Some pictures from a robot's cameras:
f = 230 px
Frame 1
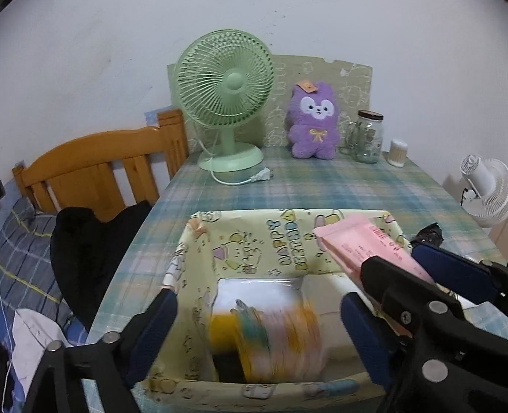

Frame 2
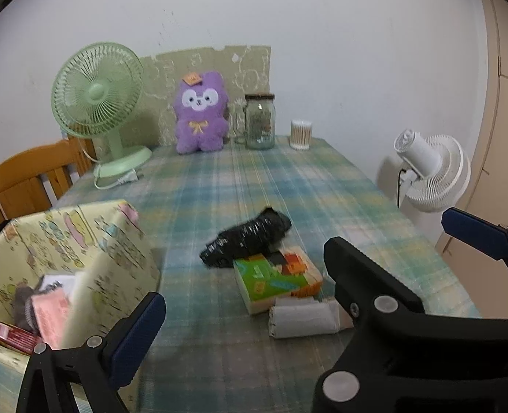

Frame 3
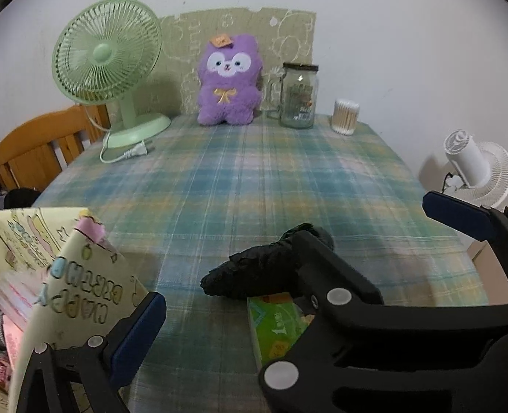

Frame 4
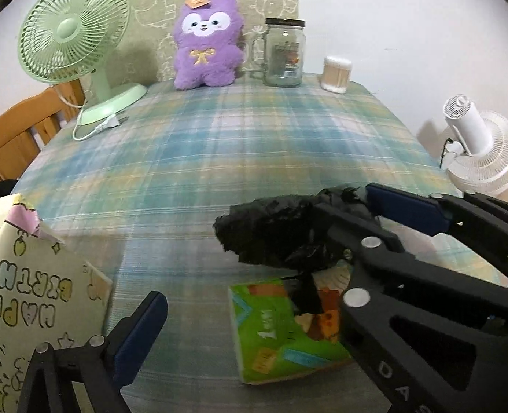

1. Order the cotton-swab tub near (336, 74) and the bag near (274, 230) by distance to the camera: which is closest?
bag
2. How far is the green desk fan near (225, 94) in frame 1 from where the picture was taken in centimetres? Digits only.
39.1
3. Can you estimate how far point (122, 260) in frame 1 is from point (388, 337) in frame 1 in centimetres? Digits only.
33.6
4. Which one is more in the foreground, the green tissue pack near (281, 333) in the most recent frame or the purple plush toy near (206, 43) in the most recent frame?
green tissue pack
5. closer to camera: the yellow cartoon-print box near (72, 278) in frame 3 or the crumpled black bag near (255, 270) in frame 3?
yellow cartoon-print box
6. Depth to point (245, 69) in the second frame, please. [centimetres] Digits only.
53.9
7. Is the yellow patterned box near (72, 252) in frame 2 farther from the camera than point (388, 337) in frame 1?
yes
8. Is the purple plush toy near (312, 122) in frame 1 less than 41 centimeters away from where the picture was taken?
no
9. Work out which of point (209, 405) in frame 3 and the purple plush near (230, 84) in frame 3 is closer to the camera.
point (209, 405) in frame 3
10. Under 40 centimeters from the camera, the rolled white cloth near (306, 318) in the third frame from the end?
yes
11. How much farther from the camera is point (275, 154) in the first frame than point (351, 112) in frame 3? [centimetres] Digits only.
19.9
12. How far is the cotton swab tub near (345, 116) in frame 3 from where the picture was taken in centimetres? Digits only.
42.1
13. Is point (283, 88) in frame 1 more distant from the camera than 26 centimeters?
yes
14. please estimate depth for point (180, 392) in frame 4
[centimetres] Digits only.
9.1
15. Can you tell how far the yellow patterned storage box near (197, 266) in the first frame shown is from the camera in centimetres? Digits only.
18.4
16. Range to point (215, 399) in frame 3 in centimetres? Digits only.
10.5
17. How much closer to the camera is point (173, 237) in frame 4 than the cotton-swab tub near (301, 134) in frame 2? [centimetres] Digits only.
37.6
